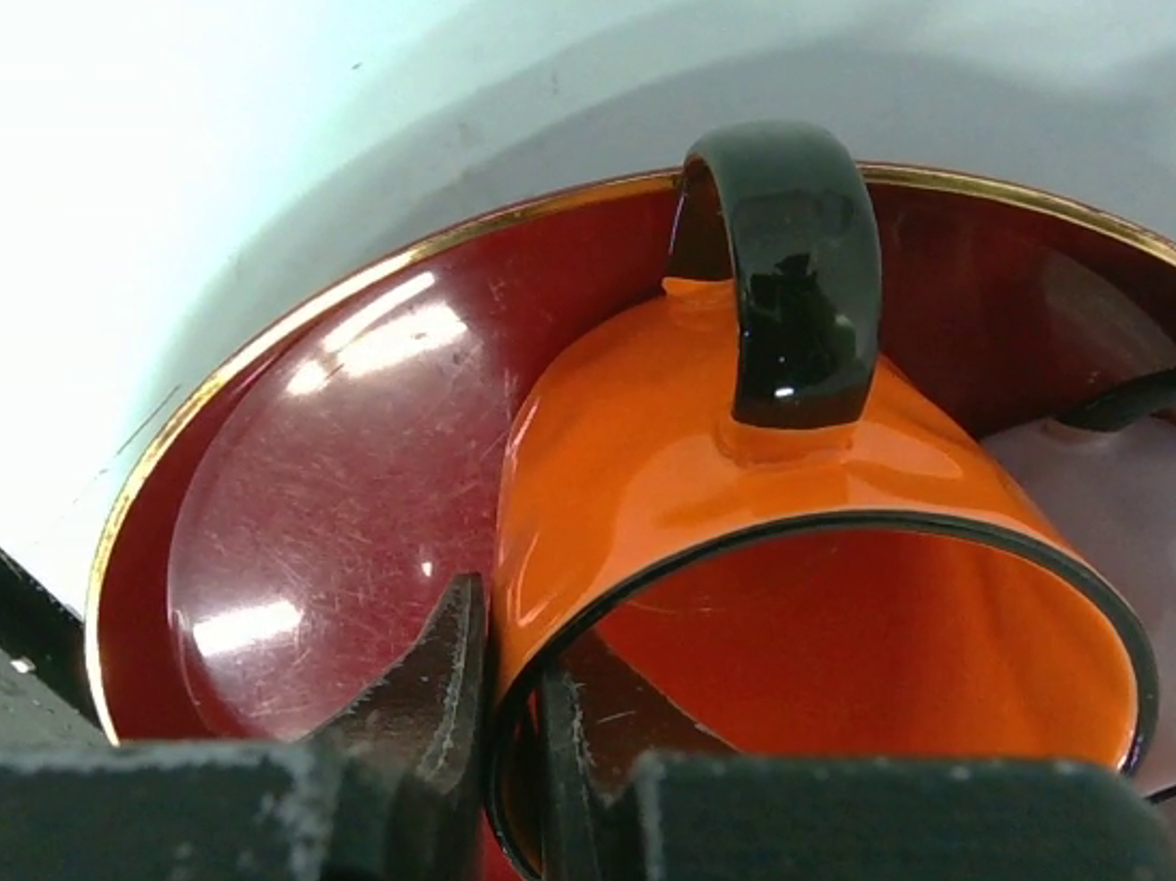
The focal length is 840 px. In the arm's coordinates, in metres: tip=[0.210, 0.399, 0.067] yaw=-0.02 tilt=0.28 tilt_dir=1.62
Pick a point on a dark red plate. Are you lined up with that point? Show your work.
Dark red plate: pixel (321, 557)
Spot straight below the gripper: (509, 452)
Offset right in the image ≈ -0.045 m
Offset up in the image ≈ -0.033 m
Image right, in the arm's axes = (cos(yaw), sin(yaw)) = (cos(-0.02), sin(-0.02)) = (1.000, -0.020)
Image up, in the arm's axes = (-sin(yaw), cos(yaw)) = (0.020, 1.000)
Move = offset right × image right + offset up × image up = -0.045 × (1.000, -0.020) + (-0.033) × (0.020, 1.000) = (-0.046, -0.032) m
Target = tip + move = (0.210, 0.399) + (-0.046, -0.032) = (0.164, 0.367) m
Distance to move = √((-0.046)² + (-0.032)²) = 0.056 m
Lined up (within 0.02 m)? 0.056 ≥ 0.02, so no
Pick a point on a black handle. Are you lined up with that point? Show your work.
Black handle: pixel (785, 271)
Spot straight below the gripper: (509, 452)
Offset right in the image ≈ 0.033 m
Offset up in the image ≈ 0.065 m
Image right, in the arm's axes = (cos(yaw), sin(yaw)) = (cos(-0.02), sin(-0.02)) = (1.000, -0.020)
Image up, in the arm's axes = (-sin(yaw), cos(yaw)) = (0.020, 1.000)
Move = offset right × image right + offset up × image up = 0.033 × (1.000, -0.020) + 0.065 × (0.020, 1.000) = (0.034, 0.064) m
Target = tip + move = (0.210, 0.399) + (0.034, 0.064) = (0.244, 0.463) m
Distance to move = √(0.034² + 0.064²) = 0.072 m
Lined up (within 0.02 m)? 0.072 ≥ 0.02, so no
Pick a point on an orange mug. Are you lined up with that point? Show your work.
Orange mug: pixel (749, 514)
Spot straight below the gripper: (509, 452)
Offset right in the image ≈ 0.030 m
Offset up in the image ≈ 0.041 m, after correcting for the viewing angle (in raw pixels, the point is below the landing spot)
Image right, in the arm's axes = (cos(yaw), sin(yaw)) = (cos(-0.02), sin(-0.02)) = (1.000, -0.020)
Image up, in the arm's axes = (-sin(yaw), cos(yaw)) = (0.020, 1.000)
Move = offset right × image right + offset up × image up = 0.030 × (1.000, -0.020) + 0.041 × (0.020, 1.000) = (0.031, 0.040) m
Target = tip + move = (0.210, 0.399) + (0.031, 0.040) = (0.241, 0.439) m
Distance to move = √(0.031² + 0.040²) = 0.051 m
Lined up (within 0.02 m)? 0.051 ≥ 0.02, so no
